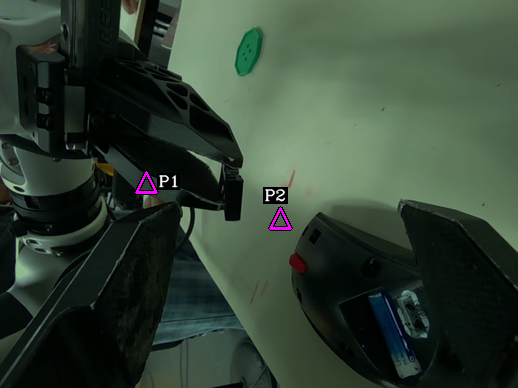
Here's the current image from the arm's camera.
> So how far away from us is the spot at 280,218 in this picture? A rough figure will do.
approx. 0.24 m
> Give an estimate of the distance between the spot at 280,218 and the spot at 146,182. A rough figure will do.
approx. 0.14 m
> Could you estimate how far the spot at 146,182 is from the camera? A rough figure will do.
approx. 0.12 m
